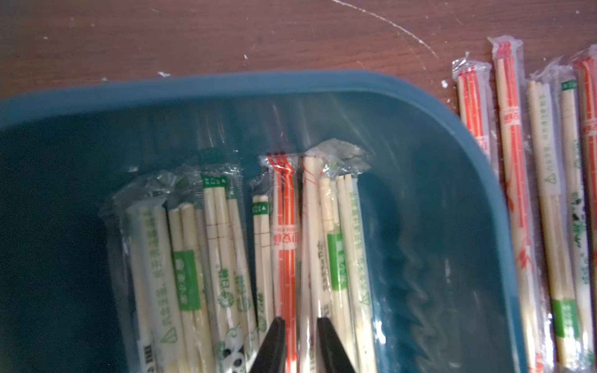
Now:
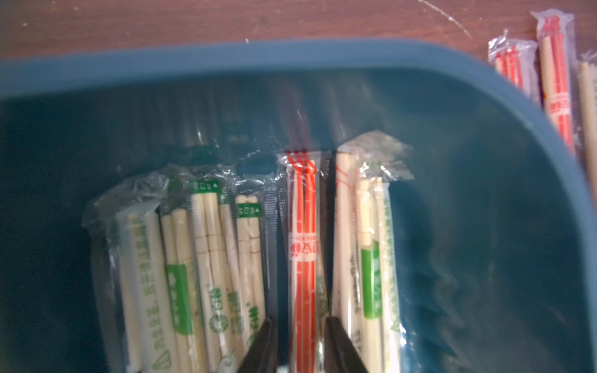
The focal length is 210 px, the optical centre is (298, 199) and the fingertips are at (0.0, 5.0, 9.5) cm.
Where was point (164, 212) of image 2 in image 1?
[171, 206]
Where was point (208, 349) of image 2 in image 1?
[217, 321]
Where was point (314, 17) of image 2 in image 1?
[303, 37]
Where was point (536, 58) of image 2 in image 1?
[492, 77]
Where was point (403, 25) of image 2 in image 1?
[381, 46]
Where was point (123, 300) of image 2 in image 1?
[135, 282]
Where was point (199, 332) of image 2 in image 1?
[206, 307]
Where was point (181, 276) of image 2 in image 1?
[187, 261]
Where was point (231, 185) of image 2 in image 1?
[237, 180]
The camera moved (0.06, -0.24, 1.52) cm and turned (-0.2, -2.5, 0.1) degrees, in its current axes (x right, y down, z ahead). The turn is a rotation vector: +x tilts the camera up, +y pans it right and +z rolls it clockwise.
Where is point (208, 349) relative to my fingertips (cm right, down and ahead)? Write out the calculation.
Match in image 1: (217, 321)
Lens distortion: small
Corrected for the turn = (217, 321) rotated by (0.2, 2.5, -0.1) degrees = (228, 318)
Parallax in y = 318 - 349 = -31 px
Pixels from centre = 318 - 199 = 119 px
Depth = (focal length × move down - pixels from centre × move ahead) / parallax = (210 × (-0.24) - 119 × 1.52) / (-31) = (-50.4 - 180.88) / (-31) = -231.28 / (-31) = 7.5 cm
Right of the camera ≈ -3.2 cm
Down from the camera ≈ 5.0 cm
From the fingertips = (right, down, depth) - fingertips = (-3.2, 5.0, 7.5) - (0.0, 5.0, 9.5) = (-3.2, 0.0, -2.0) cm
Between the fingers? maybe
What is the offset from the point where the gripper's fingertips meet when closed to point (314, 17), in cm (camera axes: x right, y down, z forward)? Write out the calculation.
Match in image 1: (303, 37)
Lens distortion: small
Corrected for the turn = (303, 37) rotated by (0.2, 2.5, -0.1) degrees = (312, 35)
Parallax in y = 35 - 17 = 18 px
Pixels from centre = 35 - 199 = -164 px
Depth = (focal length × move down - pixels from centre × move ahead) / parallax = (210 × (-0.24) - (-164) × 1.52) / 18 = (-50.4 - (-249.28)) / 18 = 198.88 / 18 = 11.0 cm
Right of the camera ≈ 0.8 cm
Down from the camera ≈ -9.0 cm
From the fingertips = (right, down, depth) - fingertips = (0.8, -9.0, 11.0) - (0.0, 5.0, 9.5) = (0.8, -14.0, 1.5) cm
Between the fingers? no
